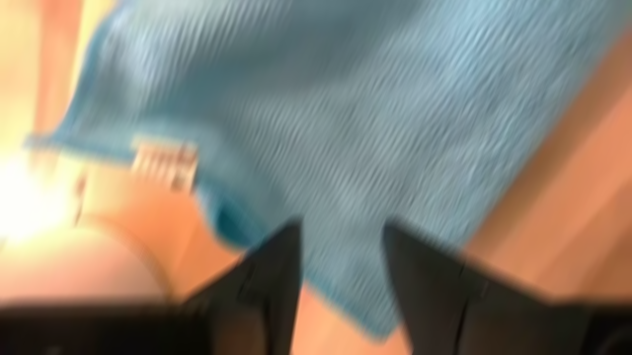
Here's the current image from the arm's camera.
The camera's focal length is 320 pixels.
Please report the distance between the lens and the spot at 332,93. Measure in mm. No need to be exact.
122
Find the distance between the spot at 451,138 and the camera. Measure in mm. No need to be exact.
111
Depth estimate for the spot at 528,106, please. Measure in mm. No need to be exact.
102
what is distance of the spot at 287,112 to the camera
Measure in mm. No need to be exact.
129
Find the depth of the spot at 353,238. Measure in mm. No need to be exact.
131
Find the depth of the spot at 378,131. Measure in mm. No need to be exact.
119
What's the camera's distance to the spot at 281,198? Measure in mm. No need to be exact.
136
